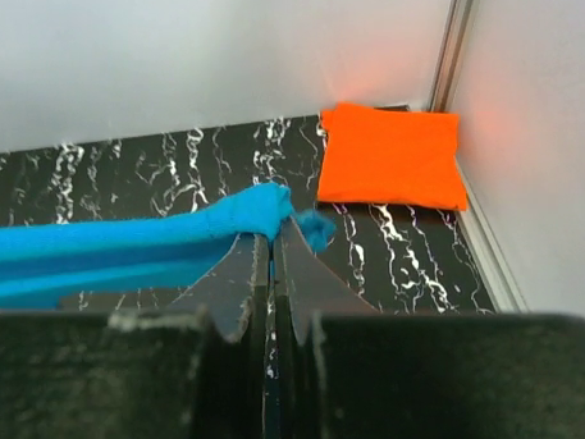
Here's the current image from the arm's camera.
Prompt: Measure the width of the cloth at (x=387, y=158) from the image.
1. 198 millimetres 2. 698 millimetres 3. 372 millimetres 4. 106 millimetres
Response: 1. 198 millimetres

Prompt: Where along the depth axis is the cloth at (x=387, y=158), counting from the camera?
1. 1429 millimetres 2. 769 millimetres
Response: 2. 769 millimetres

